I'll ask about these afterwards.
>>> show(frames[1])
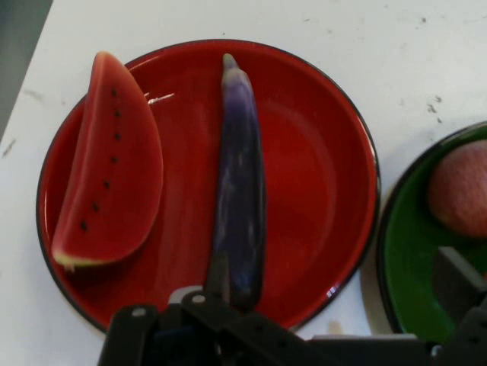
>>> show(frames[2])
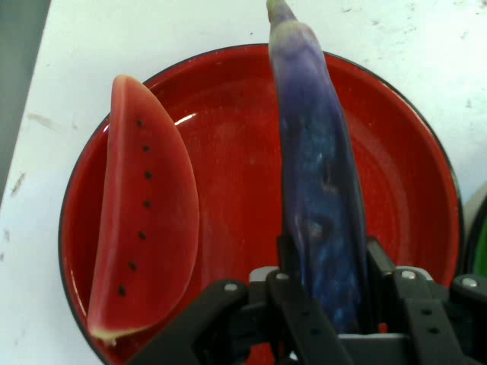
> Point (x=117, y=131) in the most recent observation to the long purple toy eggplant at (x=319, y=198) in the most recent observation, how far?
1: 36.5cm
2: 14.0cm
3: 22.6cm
2
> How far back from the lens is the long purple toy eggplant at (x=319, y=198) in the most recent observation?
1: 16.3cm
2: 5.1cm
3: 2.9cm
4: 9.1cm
1
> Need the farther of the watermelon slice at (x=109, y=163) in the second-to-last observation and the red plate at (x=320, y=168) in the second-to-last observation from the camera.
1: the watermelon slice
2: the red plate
2
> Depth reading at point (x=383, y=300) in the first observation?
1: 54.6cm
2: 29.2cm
2
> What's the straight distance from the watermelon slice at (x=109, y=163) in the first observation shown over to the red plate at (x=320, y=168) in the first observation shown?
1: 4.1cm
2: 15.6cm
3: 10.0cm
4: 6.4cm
2
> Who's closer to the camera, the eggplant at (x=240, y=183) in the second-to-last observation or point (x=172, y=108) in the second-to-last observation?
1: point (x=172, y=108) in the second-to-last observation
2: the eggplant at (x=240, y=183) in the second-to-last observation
2
